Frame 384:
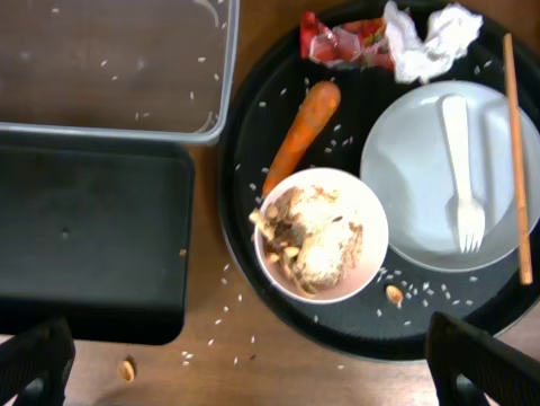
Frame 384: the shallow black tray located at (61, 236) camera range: 36.6 cm
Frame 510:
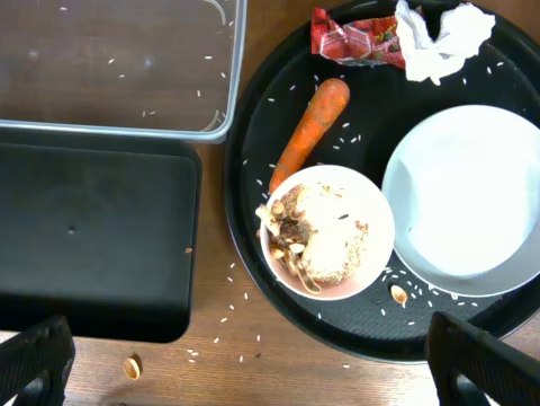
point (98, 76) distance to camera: 37.2 cm
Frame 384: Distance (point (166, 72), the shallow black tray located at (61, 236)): 20.1 cm
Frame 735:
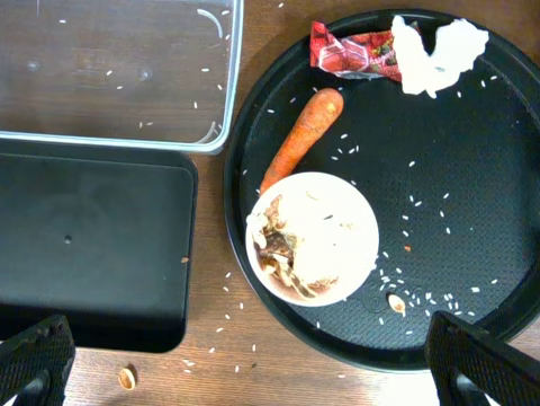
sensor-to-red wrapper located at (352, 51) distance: 36.5 cm
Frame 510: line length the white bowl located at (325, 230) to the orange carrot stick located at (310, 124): 10.2 cm
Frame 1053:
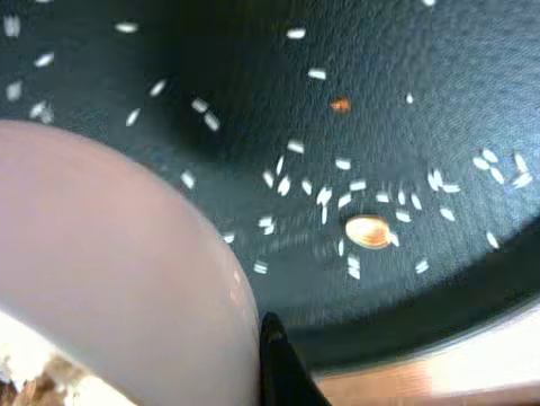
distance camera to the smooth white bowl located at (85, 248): 6.2 cm
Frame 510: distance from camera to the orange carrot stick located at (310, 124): 35.1 cm
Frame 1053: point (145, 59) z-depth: 13.7 cm
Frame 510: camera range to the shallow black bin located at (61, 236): 36.8 cm
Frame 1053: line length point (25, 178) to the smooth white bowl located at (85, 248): 1.8 cm
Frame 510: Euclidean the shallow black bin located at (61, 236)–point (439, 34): 43.4 cm
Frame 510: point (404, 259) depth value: 37.1 cm
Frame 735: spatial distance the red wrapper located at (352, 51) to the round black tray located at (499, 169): 19.7 cm
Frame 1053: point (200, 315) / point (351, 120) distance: 10.3 cm
